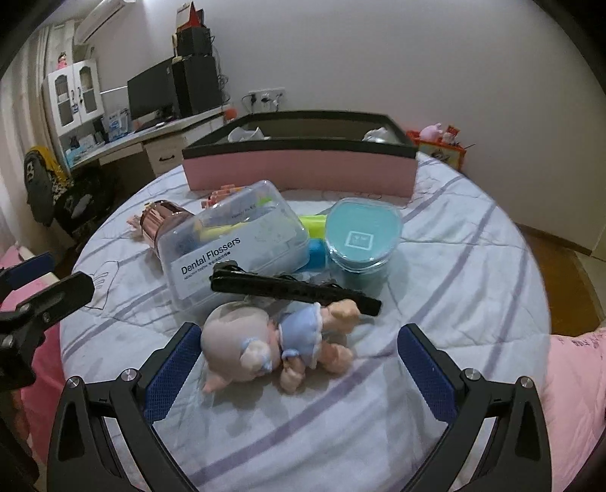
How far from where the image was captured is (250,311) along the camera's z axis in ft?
0.334

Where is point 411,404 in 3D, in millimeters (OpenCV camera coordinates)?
(54, 69, 86)

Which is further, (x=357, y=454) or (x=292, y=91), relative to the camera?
(x=292, y=91)

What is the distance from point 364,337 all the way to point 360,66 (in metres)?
1.409

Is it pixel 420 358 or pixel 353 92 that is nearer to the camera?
pixel 420 358

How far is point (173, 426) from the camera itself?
8.2 cm

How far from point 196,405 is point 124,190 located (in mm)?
2638

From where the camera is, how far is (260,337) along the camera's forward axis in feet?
0.307

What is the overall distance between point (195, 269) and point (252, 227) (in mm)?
40

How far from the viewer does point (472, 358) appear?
95 mm

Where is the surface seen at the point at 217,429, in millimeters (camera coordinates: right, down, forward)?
(-37, 79, 83)

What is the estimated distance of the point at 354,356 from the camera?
11.0 cm

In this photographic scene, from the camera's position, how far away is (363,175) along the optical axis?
22.5 centimetres

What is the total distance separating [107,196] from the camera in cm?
132.8

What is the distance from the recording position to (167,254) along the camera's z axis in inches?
5.07

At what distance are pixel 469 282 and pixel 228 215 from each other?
0.171 m

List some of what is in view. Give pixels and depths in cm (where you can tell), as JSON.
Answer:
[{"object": "clear box", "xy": [231, 246]}, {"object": "black comb", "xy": [295, 290], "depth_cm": 10.9}, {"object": "teal round case", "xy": [362, 237], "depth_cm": 13.7}, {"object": "small doll", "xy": [265, 344], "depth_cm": 9.2}]

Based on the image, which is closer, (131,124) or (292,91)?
(292,91)
